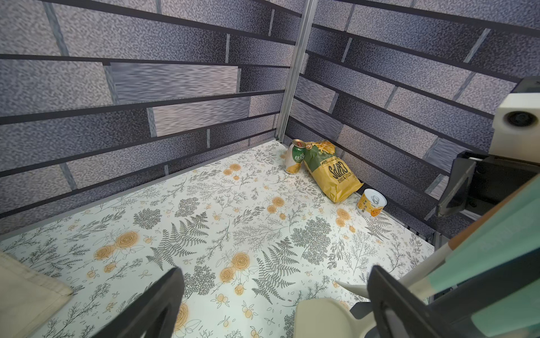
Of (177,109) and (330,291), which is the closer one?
(330,291)

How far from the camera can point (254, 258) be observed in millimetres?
447

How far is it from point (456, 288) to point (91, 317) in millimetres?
499

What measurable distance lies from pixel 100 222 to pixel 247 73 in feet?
1.894

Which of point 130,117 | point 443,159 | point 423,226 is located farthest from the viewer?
point 423,226

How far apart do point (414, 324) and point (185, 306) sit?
1.313 feet

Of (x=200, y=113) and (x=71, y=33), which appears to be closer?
(x=71, y=33)

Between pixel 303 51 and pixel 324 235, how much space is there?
2.201ft

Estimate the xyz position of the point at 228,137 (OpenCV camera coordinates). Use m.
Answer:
(-0.176, -0.112, 0.752)

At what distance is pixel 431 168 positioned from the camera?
62.1cm

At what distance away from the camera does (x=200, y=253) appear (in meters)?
0.427

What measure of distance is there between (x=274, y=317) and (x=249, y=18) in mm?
726

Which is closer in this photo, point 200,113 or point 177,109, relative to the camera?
point 177,109

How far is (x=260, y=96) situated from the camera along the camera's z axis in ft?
2.528

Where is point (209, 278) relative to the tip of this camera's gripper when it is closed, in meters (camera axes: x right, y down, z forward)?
(-0.133, 0.164, 0.297)

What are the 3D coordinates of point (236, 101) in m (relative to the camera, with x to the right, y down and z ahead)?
(-0.133, -0.227, 0.689)

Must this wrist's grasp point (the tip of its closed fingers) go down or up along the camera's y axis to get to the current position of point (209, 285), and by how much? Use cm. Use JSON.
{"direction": "down", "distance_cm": 17.2}

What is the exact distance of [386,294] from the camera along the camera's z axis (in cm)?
7.9

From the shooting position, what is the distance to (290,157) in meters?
0.689

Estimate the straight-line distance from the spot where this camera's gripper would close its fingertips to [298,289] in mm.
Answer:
380

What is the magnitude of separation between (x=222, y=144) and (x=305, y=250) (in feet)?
1.555

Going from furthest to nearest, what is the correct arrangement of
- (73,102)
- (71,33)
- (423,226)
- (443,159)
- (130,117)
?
(423,226), (443,159), (130,117), (73,102), (71,33)

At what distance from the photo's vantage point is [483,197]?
231 millimetres

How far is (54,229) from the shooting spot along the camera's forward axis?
39.8 centimetres

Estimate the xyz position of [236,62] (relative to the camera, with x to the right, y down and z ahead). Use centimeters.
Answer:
(-11.9, -31.9, 61.1)

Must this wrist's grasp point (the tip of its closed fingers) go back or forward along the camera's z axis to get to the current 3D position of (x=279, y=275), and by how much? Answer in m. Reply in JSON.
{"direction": "forward", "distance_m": 0.334}

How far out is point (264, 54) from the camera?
682 millimetres
